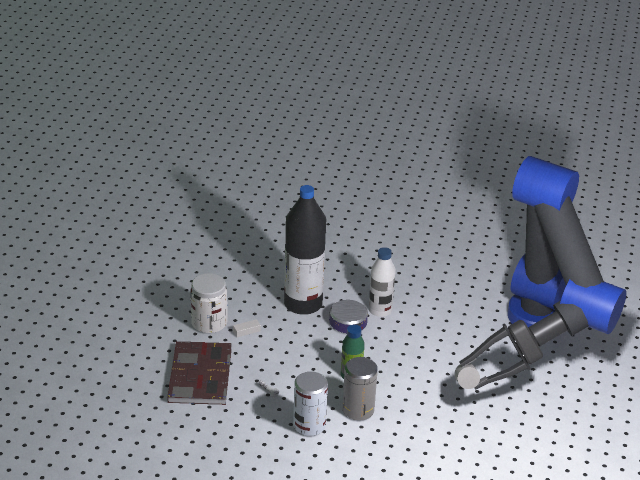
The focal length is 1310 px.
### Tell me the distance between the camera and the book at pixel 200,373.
275 centimetres

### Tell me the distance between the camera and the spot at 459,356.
284 centimetres

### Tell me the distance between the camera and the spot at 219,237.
316 centimetres

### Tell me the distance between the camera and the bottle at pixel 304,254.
284 centimetres

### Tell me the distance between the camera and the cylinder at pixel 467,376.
263 centimetres

